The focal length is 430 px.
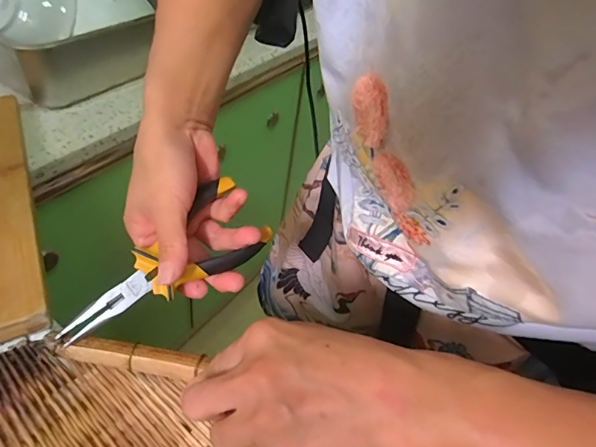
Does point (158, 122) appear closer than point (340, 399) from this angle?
No

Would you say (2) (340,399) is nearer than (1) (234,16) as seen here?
Yes

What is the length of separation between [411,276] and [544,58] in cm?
18.6

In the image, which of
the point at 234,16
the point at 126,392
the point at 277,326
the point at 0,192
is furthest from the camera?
the point at 0,192

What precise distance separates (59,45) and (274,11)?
323 mm

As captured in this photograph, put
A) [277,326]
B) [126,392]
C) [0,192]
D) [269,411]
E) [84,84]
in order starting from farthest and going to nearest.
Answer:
1. [84,84]
2. [0,192]
3. [126,392]
4. [277,326]
5. [269,411]

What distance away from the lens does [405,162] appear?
23.0 centimetres

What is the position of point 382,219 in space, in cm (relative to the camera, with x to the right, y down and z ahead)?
(6.1, -0.3, 32.6)

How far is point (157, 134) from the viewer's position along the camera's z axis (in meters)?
0.280

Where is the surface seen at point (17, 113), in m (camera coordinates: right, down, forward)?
(-0.374, -0.146, 0.534)

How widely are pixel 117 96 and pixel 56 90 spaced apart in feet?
0.307

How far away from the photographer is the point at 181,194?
0.923 ft

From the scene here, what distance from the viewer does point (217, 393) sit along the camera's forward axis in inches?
8.78

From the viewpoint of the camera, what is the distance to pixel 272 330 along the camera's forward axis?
22.9 cm

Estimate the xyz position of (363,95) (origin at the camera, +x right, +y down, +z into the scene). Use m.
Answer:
(0.035, -0.071, 0.243)

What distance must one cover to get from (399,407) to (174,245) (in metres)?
0.161

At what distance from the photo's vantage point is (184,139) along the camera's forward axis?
0.945ft

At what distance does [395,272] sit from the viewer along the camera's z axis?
32.6cm

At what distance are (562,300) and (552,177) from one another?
0.212 feet

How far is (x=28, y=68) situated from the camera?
521 mm

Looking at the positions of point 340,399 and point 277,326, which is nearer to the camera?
point 340,399

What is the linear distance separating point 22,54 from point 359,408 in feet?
1.846

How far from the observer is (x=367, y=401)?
212 mm
